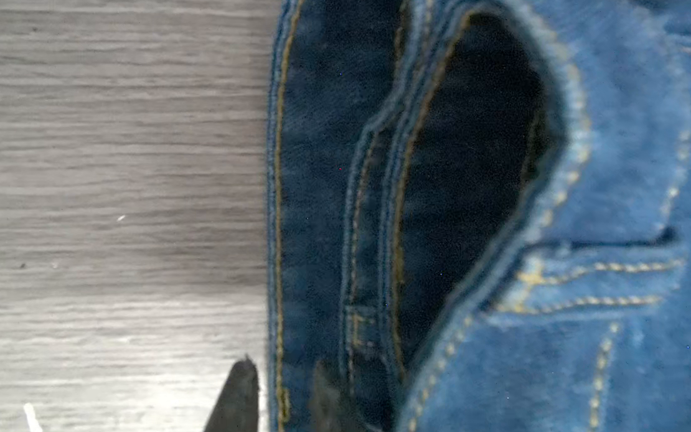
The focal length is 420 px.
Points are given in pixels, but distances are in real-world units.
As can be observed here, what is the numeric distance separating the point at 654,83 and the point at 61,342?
0.15m

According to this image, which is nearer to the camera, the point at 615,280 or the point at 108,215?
the point at 615,280

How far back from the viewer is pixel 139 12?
104mm

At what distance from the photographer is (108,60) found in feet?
0.34

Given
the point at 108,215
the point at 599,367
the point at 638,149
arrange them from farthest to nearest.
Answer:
1. the point at 108,215
2. the point at 599,367
3. the point at 638,149

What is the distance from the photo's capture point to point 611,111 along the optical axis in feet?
0.22

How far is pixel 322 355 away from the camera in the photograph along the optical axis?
0.418ft

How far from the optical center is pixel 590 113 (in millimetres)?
66

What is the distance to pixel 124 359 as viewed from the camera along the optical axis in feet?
0.41

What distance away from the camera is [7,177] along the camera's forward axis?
0.10 metres

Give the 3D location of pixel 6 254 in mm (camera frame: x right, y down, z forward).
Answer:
(-97, 11, 109)

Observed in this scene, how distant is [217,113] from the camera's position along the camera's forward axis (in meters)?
0.12

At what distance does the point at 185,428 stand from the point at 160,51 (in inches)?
4.23

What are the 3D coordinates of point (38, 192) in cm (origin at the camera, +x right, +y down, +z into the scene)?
(-8.8, -0.6, 10.8)

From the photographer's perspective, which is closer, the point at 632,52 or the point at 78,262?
the point at 632,52

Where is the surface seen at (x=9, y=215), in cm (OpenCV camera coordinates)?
(-9.6, 0.0, 10.7)

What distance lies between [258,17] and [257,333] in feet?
0.29

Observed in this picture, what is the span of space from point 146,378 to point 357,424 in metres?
0.08

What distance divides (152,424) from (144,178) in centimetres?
7.1

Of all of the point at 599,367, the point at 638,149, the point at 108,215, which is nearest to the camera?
the point at 638,149

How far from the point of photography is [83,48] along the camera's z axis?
4.05 inches

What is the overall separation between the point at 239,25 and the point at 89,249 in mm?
76

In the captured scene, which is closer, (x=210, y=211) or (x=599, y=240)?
(x=599, y=240)
